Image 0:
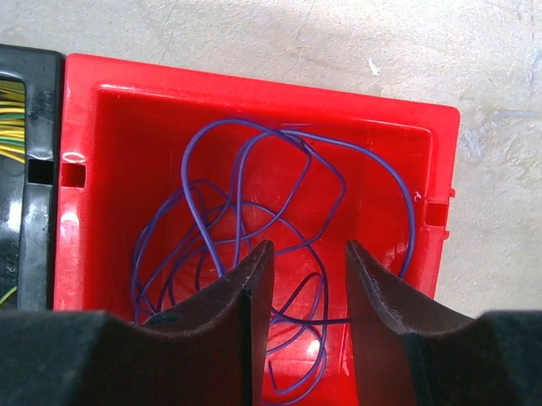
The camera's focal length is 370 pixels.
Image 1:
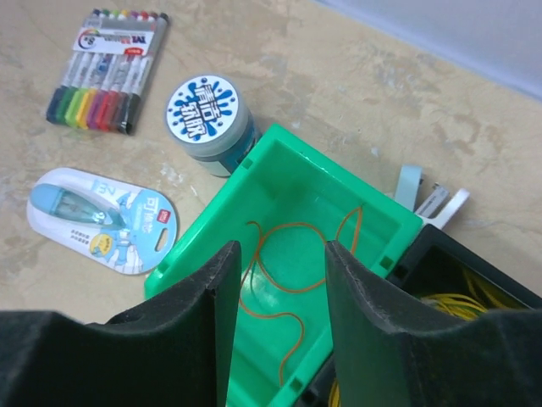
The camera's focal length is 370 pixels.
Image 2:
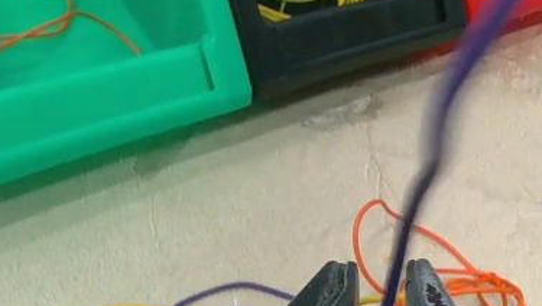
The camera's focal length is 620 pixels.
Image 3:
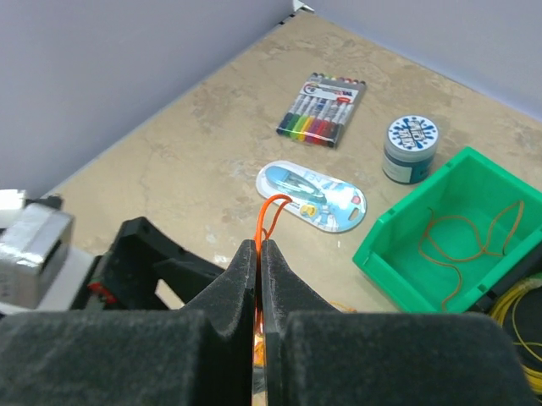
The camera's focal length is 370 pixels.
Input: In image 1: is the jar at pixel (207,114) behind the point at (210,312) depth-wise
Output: Yes.
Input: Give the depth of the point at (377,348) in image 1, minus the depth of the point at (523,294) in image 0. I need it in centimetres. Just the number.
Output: -13.4
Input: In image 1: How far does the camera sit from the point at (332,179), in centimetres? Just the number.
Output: 24.1
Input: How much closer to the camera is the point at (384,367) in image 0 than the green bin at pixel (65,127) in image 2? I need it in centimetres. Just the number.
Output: 16.7
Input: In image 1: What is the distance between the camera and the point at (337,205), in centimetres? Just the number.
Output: 30.0
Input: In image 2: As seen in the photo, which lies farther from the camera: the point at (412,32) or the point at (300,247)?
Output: point at (412,32)
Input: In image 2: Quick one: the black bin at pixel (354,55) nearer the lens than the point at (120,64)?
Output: No.
